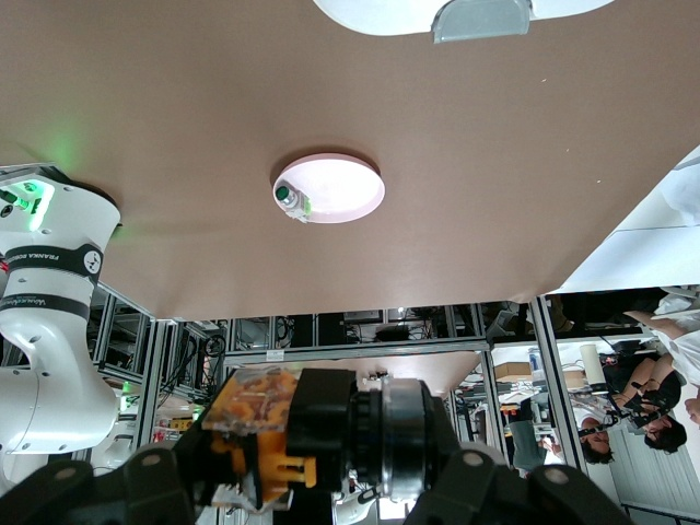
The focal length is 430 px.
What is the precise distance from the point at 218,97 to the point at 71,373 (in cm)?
45.3

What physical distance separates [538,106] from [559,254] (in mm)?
532

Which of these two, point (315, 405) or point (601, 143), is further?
point (601, 143)

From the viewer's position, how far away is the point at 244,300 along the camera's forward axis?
46.62 inches

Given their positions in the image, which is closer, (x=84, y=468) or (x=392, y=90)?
(x=84, y=468)

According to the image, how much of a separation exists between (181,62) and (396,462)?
507mm

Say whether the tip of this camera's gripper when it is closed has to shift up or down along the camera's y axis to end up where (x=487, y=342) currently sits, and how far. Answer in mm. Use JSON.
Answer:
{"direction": "down", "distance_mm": 278}

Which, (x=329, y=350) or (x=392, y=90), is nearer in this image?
(x=392, y=90)

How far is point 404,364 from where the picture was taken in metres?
2.110

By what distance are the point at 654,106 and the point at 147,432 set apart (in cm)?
161.5

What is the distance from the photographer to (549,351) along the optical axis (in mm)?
1178

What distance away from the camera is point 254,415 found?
0.124 m

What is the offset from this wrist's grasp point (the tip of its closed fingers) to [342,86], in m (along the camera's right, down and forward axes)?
(-0.003, -0.286, 0.359)

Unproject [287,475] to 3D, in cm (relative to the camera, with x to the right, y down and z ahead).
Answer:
(-1.9, 5.9, 11.9)

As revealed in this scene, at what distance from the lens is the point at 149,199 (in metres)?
0.723

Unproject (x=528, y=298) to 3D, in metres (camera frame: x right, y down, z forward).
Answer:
(0.533, 0.094, 1.286)

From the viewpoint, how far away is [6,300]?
0.605 meters

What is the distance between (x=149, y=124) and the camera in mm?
564

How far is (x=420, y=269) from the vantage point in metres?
1.049

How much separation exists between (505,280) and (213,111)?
34.43 inches

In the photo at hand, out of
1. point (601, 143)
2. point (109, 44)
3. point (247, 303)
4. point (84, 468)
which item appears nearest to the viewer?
point (84, 468)

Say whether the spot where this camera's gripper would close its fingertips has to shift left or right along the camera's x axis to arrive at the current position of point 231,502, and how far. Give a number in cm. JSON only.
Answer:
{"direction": "left", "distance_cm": 2.5}

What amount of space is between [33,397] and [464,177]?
2.321 ft

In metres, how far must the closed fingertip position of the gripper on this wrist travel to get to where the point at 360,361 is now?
1.913

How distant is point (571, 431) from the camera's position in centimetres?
108.6

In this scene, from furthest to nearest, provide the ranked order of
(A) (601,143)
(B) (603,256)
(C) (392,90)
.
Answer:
(B) (603,256), (A) (601,143), (C) (392,90)

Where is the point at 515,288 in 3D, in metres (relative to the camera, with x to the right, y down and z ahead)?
(0.460, 0.060, 1.202)
